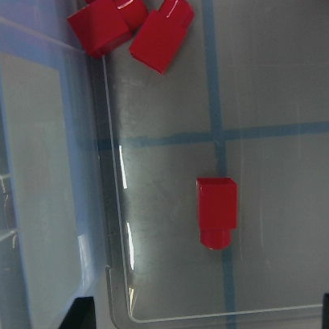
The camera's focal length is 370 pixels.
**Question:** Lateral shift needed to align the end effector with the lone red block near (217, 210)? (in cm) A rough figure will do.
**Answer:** For the fingers to line up with the lone red block near (217, 210), the hand should shift 2 centimetres right.

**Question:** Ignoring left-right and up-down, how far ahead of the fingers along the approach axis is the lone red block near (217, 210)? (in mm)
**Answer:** The gripper's remaining advance to be level with the lone red block near (217, 210) is 142 millimetres.

